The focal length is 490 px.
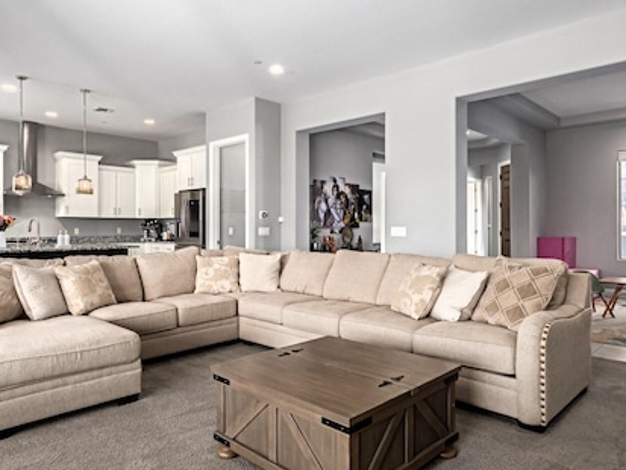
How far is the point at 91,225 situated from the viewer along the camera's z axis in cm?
899

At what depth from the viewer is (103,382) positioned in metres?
2.99

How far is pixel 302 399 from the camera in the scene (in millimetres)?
2072

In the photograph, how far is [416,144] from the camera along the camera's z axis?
5472 millimetres

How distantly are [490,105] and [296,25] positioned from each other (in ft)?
11.4

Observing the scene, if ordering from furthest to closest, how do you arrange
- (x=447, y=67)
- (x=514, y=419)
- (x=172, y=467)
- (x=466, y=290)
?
(x=447, y=67) → (x=466, y=290) → (x=514, y=419) → (x=172, y=467)

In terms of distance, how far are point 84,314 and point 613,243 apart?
7.94m

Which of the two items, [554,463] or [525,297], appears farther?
[525,297]

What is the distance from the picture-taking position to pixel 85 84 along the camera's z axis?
5924 mm

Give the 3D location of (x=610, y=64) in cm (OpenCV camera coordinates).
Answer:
(249, -143, 415)

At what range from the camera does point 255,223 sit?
6.68 metres

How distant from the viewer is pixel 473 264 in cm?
383

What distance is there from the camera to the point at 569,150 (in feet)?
27.7

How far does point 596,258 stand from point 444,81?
16.2 ft

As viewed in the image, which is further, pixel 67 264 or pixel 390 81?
pixel 390 81

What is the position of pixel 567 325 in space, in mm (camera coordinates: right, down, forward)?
(1515, 536, 2965)

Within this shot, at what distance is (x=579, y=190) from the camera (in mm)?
8382

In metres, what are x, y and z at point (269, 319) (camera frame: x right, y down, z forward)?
(-0.40, 0.75, 4.41)

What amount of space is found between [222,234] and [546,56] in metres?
4.76

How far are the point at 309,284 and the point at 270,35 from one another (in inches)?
94.1

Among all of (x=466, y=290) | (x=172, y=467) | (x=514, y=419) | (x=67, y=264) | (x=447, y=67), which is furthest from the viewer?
(x=447, y=67)

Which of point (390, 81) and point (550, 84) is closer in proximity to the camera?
point (550, 84)

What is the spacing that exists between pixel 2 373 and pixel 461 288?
2.89 m
